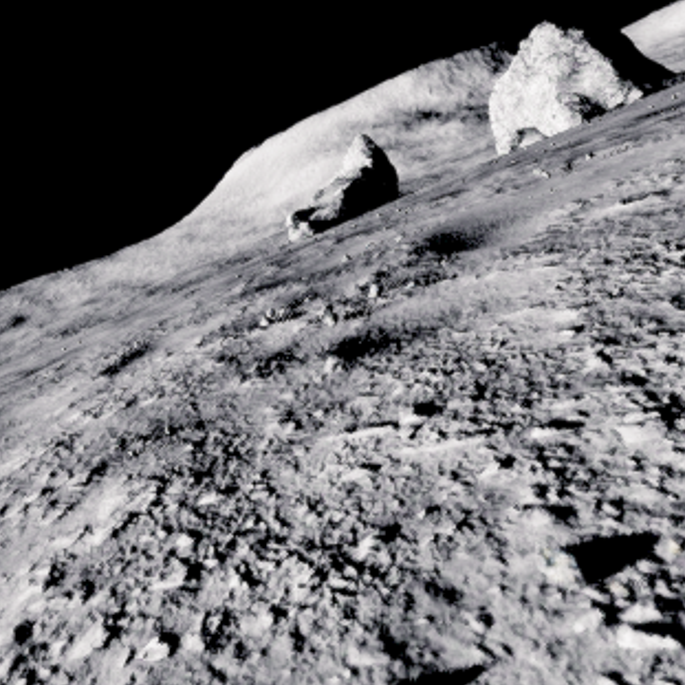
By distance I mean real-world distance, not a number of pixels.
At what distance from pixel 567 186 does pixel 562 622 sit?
10.1 feet

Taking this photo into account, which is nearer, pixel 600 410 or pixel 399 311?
pixel 600 410

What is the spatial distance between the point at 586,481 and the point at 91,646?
72 centimetres

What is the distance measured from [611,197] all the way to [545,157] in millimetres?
4112

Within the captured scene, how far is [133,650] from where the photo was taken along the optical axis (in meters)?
0.97

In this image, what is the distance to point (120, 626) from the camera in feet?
3.43

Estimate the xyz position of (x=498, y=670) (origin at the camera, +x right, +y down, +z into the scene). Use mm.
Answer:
(136, 296, 706)

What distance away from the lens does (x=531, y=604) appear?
77 centimetres

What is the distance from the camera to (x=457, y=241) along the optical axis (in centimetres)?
320

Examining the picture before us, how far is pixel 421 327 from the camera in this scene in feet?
6.58

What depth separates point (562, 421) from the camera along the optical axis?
1.13 meters

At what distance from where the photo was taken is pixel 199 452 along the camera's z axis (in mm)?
1708

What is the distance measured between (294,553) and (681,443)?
531 mm

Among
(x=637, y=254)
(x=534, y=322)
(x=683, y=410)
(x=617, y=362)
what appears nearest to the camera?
(x=683, y=410)

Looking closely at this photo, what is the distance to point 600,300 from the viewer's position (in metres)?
1.61

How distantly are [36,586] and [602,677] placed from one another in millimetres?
1037

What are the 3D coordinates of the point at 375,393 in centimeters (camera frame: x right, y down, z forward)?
(6, 11, 161)

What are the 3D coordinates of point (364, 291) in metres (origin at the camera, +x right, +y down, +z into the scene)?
(0.07, -0.22, 2.92)

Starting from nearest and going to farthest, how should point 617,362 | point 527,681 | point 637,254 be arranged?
point 527,681, point 617,362, point 637,254

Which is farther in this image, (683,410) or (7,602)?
(7,602)

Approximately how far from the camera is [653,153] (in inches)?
136

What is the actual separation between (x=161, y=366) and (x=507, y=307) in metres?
1.86

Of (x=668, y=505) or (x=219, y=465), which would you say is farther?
(x=219, y=465)
